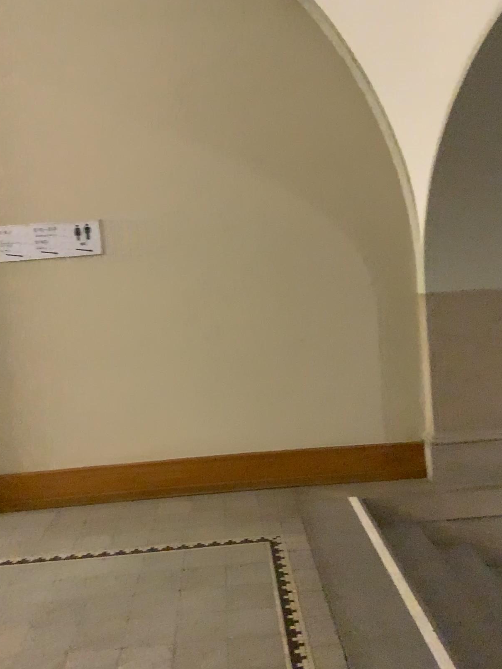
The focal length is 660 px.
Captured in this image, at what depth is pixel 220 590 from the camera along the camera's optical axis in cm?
290

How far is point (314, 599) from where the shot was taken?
2.75 meters

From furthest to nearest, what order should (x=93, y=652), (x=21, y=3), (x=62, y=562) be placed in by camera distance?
(x=21, y=3) > (x=62, y=562) > (x=93, y=652)

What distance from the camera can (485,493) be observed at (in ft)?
13.1

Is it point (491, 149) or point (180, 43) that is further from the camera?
point (180, 43)

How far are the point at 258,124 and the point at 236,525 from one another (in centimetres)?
232

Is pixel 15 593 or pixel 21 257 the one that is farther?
pixel 21 257

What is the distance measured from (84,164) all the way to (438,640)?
3094 mm

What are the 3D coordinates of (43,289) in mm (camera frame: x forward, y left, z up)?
(3995, 1268, 278)

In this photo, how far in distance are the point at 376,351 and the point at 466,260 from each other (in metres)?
0.76

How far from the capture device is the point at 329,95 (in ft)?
12.9

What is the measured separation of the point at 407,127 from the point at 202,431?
2.16 m

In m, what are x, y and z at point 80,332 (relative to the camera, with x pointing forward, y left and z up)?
(4.03, 1.05, 0.01)

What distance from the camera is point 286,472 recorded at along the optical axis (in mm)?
4137

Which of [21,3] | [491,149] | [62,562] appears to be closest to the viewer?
[62,562]

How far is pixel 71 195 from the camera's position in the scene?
394 centimetres

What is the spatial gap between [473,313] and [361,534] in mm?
1514

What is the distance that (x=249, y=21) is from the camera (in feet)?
12.7

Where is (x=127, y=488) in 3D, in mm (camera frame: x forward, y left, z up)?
(4086, 758, -941)

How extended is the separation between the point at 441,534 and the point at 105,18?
363 centimetres

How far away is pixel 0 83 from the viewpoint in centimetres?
384

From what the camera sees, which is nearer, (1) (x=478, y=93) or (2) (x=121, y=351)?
(1) (x=478, y=93)

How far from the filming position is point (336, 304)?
4.08 meters
